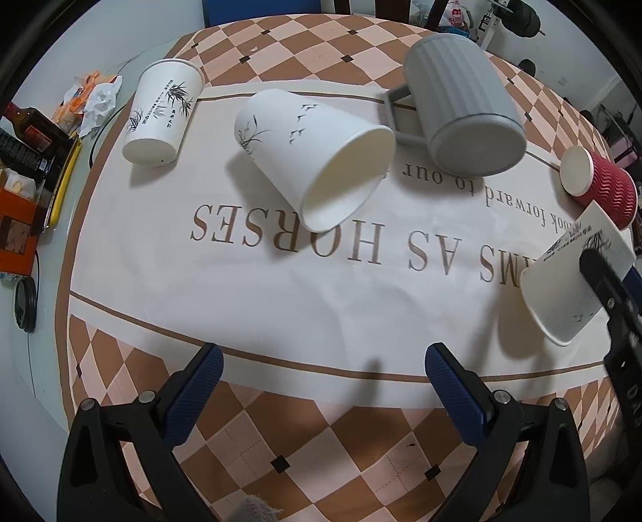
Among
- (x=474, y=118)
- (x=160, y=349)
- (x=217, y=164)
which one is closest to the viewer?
(x=474, y=118)

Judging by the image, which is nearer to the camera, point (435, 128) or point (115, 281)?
point (435, 128)

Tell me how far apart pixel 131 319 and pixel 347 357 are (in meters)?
0.182

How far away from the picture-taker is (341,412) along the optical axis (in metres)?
0.151

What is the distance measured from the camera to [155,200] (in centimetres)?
17.9

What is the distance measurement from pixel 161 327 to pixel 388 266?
0.179 metres

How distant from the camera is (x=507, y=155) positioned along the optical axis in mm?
126

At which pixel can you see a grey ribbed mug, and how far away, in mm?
(461,104), 109 mm

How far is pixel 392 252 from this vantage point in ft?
0.546

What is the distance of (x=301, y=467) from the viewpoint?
0.143 meters

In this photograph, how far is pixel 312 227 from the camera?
0.145m

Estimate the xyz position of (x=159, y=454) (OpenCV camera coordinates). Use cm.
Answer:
(-4.1, 4.6, 3.9)

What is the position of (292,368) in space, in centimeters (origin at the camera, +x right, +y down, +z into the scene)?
(-2.0, 6.4, 15.7)

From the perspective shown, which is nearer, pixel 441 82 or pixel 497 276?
pixel 441 82

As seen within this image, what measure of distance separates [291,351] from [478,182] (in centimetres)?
20.3

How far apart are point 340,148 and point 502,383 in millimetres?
208

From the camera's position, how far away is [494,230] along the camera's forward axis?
6.57 inches

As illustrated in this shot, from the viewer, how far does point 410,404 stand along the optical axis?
0.150m
